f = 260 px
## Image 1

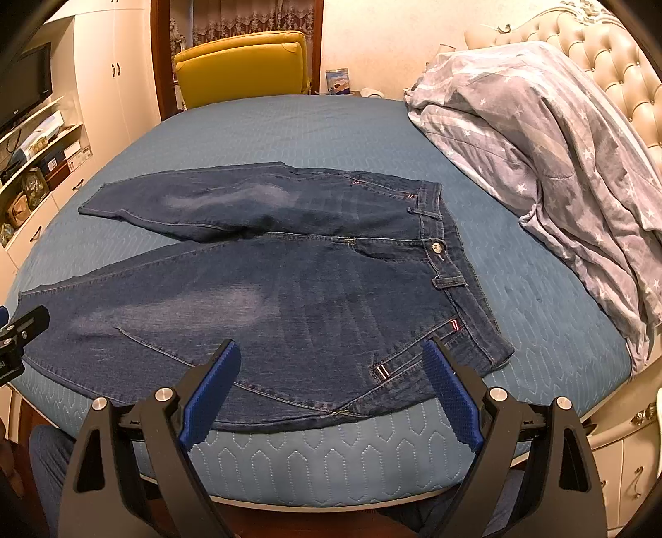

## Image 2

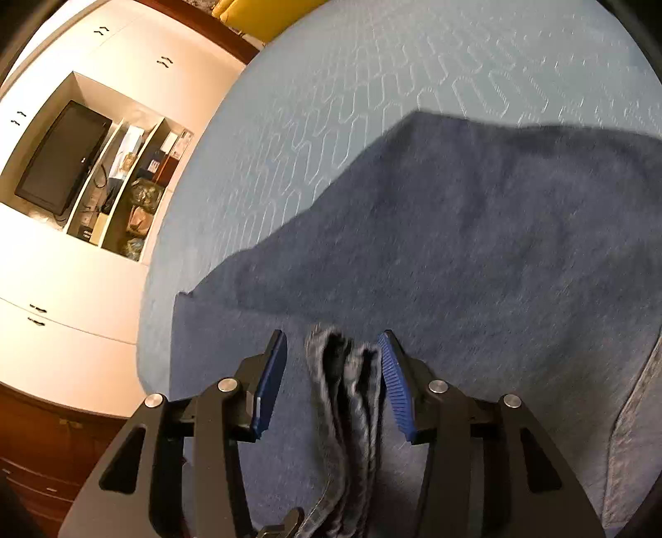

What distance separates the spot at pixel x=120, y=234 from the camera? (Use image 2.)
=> 46.2 in
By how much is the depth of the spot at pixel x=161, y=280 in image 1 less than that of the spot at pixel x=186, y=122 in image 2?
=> 45.1 in
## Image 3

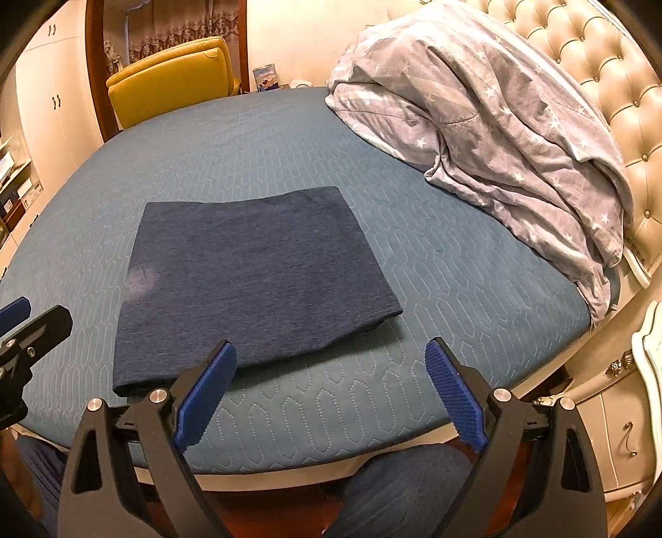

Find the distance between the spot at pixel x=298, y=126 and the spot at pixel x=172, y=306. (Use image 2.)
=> 14.2 in
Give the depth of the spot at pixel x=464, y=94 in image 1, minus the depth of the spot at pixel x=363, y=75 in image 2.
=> 10.8 in
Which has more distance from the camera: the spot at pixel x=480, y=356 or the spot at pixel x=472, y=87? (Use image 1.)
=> The spot at pixel x=472, y=87
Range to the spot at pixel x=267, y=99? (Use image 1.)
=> 47.0 in
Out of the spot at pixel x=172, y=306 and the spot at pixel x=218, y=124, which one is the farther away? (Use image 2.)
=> The spot at pixel x=218, y=124
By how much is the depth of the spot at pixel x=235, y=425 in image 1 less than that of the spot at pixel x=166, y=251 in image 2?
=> 13.2 in
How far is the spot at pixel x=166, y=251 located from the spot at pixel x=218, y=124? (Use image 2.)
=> 17.9 in
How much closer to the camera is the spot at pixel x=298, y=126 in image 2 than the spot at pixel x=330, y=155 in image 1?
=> 12.0 in
